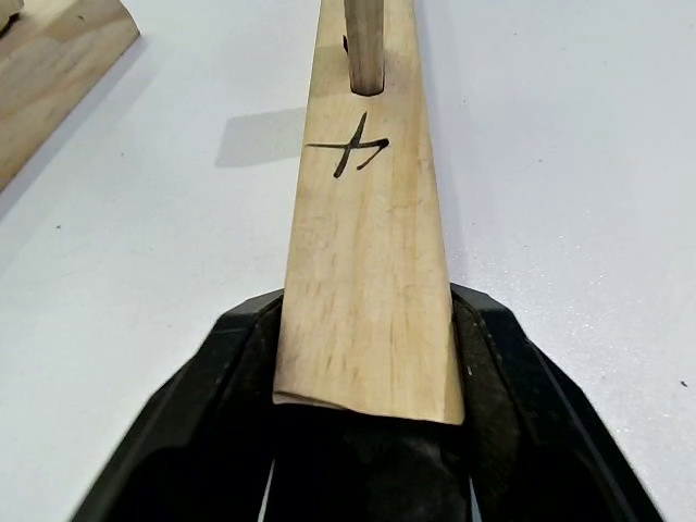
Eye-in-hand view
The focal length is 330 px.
[INFO] the spot at pixel (371, 488) compared to the spot at pixel (663, 238), nearer: spot at pixel (371, 488)
[INFO] distant one of the spot at pixel (488, 238), the spot at pixel (315, 303): spot at pixel (488, 238)
[INFO] the spot at pixel (438, 102) z distance from camera (cm): 13
[INFO] the spot at pixel (324, 91) depth (cm): 12
